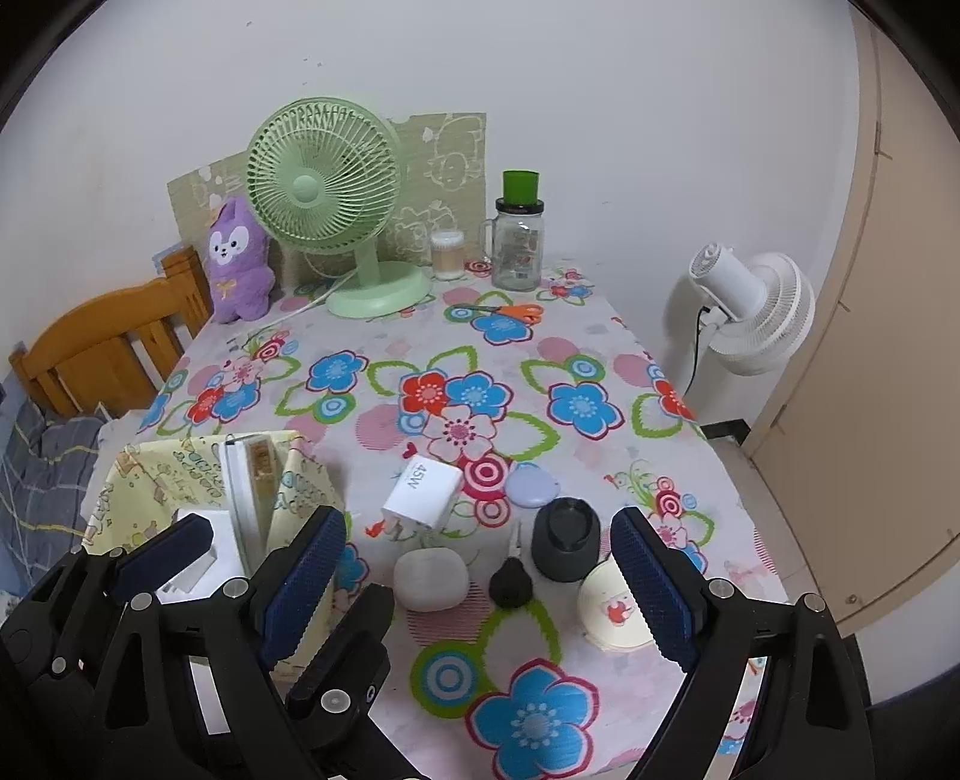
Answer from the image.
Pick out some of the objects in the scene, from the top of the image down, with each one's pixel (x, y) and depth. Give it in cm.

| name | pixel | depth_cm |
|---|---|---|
| green desk fan | [324, 175] | 32.4 |
| glass jar | [512, 242] | 50.3 |
| purple plush toy | [240, 278] | 48.6 |
| white fan | [763, 313] | 53.7 |
| orange scissors | [530, 314] | 50.1 |
| light purple oval object | [529, 485] | 29.8 |
| white power adapter | [423, 497] | 27.3 |

